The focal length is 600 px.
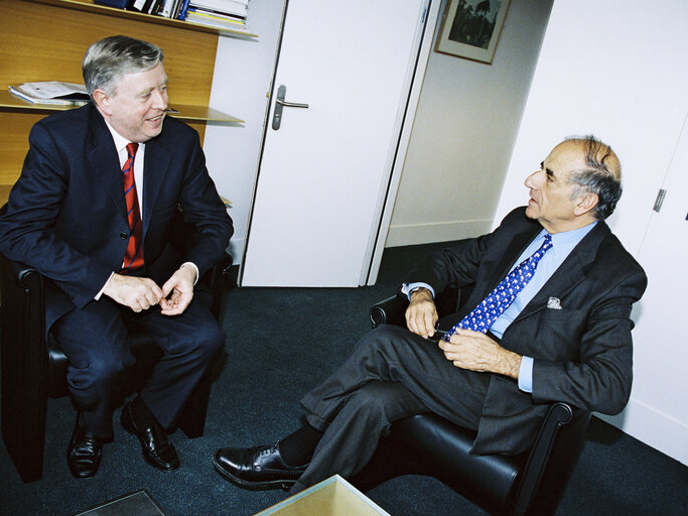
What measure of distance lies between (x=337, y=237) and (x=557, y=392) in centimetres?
211

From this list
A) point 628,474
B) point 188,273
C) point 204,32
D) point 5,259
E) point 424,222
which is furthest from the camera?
point 424,222

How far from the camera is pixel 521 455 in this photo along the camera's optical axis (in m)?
1.73

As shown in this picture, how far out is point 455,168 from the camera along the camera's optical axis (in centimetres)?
489

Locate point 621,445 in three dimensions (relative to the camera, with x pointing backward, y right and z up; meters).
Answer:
(-2.66, 1.22, -0.83)

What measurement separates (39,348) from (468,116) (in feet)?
12.6

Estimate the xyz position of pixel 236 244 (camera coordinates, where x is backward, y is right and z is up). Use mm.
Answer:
(-3692, -671, 85)

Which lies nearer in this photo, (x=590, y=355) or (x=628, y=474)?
(x=590, y=355)

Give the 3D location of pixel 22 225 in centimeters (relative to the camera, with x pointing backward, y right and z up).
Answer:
(-171, -94, 10)

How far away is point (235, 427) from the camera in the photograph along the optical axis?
87.6 inches

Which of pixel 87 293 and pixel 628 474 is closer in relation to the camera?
pixel 87 293

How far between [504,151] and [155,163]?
13.0 ft

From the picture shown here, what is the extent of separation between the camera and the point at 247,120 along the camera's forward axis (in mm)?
3383

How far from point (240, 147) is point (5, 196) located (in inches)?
51.0

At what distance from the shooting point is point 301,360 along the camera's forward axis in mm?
2781

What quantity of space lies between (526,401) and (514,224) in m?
0.64

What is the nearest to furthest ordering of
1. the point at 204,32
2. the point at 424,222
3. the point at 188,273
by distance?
the point at 188,273, the point at 204,32, the point at 424,222

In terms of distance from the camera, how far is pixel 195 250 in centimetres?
206

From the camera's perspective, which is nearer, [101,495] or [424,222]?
[101,495]

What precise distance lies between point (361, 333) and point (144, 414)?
1406mm

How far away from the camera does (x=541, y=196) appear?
6.24 feet

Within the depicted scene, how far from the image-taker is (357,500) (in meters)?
1.43

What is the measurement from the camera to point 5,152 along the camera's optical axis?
2635 millimetres
